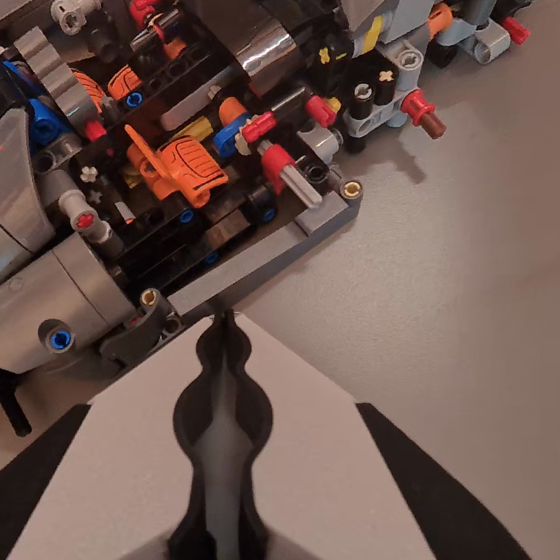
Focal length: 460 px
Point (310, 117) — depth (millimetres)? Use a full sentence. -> Relative to the camera, point (310, 117) sits at a depth of 148 millimetres.
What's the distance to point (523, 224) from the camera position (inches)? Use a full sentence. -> Measured from the camera, point (523, 224) is 6.4 inches away.
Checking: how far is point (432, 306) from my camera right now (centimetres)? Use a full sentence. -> The estimated depth of point (432, 306) from the camera is 15.2 centimetres.
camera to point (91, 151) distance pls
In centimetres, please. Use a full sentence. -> Seen from the camera, point (91, 151) lies at a depth of 12.9 centimetres.
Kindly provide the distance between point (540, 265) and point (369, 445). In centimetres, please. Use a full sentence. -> A straight line from point (540, 265) to point (369, 445) would be 10.1 centimetres long.
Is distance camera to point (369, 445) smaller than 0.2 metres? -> yes
